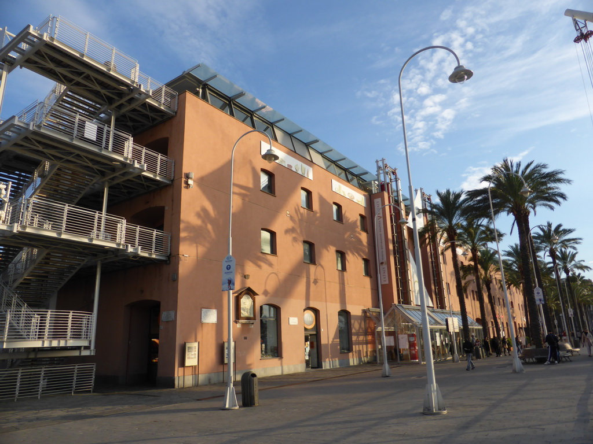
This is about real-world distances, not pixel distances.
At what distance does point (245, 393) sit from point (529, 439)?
7.42 meters

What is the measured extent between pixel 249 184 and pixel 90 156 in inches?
332

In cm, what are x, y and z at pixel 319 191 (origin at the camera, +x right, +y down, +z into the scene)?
(156, -211, 2861)

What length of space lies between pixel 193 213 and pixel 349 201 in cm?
1590

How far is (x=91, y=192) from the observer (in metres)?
19.7

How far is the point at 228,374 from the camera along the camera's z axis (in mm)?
11914

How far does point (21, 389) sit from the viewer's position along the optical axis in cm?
1505

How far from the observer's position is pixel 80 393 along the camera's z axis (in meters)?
16.4

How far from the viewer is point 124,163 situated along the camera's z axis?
17000 millimetres

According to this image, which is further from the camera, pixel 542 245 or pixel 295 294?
pixel 542 245

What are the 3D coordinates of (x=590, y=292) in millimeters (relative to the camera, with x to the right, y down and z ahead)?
(54865, 13243, 78500)

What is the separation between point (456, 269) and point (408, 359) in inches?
291

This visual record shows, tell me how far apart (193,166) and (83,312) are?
7.74m

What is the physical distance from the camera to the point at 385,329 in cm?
3002

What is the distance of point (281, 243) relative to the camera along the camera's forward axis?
945 inches

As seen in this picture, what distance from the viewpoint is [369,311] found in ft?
100

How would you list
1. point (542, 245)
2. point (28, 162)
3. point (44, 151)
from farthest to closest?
point (542, 245), point (28, 162), point (44, 151)

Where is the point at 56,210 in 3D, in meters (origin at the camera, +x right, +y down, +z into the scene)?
(-9.04, -0.45, 15.84)

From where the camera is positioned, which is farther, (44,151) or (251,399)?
(44,151)

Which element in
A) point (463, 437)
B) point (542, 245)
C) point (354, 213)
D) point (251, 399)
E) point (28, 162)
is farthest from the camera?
point (542, 245)

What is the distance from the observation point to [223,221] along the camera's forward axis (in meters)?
20.5

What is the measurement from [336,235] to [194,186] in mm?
12968

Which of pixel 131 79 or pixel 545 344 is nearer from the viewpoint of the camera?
pixel 131 79
